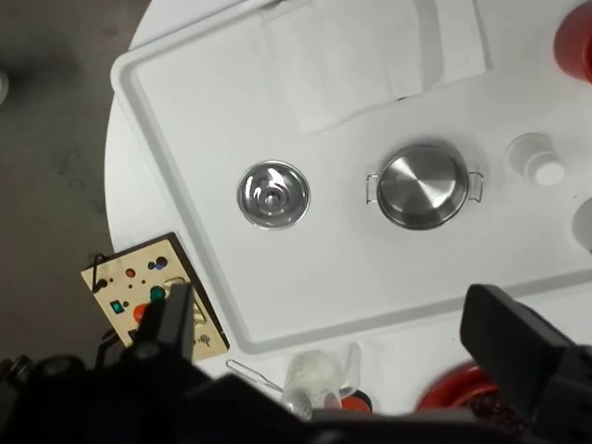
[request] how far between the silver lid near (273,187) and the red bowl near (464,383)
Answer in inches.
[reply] ~14.8 in
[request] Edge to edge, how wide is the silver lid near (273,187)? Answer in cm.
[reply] ~9.4 cm
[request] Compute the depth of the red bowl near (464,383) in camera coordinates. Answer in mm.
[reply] ~679 mm
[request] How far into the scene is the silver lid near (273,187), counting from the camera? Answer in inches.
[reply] ~25.0 in
